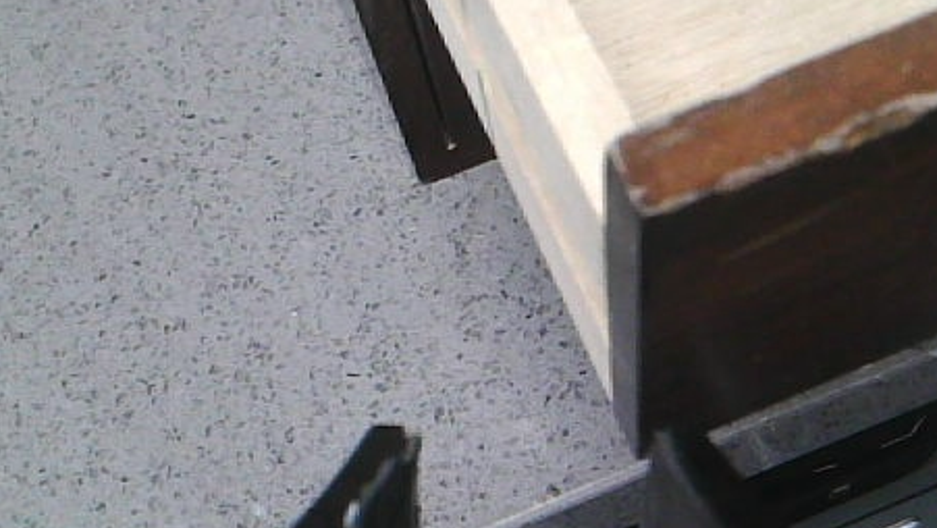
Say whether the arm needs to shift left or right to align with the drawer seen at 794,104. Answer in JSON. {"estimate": "right"}
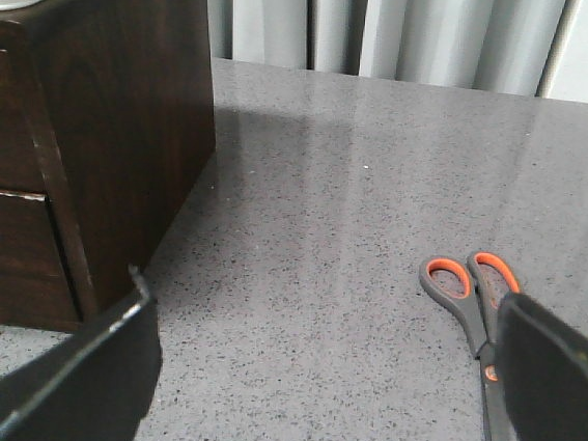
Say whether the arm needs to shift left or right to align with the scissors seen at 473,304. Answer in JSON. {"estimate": "right"}
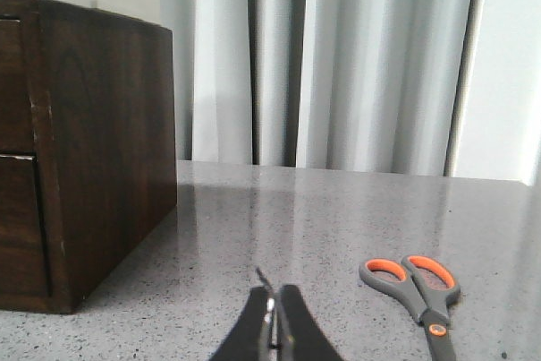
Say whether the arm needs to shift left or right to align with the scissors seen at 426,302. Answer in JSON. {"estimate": "right"}
